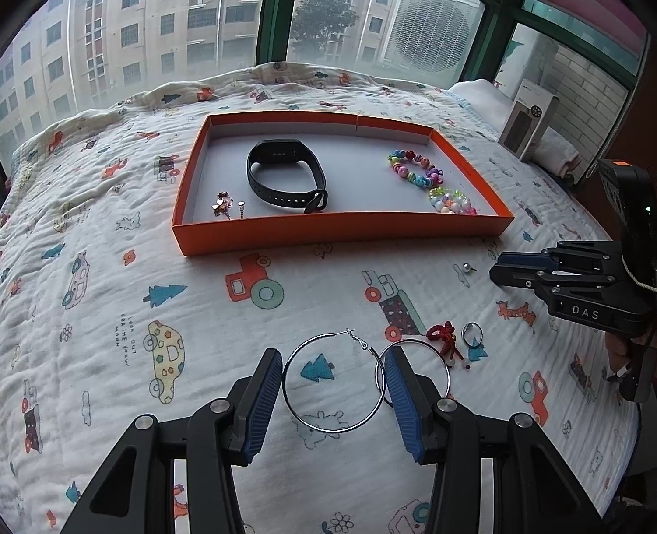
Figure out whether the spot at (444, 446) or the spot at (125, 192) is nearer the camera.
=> The spot at (444, 446) is nearer.
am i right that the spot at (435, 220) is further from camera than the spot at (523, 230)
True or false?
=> False
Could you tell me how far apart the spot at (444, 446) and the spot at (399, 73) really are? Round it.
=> About 0.75 m.
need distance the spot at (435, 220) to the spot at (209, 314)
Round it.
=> Approximately 0.18 m.
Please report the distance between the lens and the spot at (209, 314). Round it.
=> 0.15 m from the camera.
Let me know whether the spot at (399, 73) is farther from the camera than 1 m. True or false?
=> False
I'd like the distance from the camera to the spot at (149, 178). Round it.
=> Roughly 0.22 m.
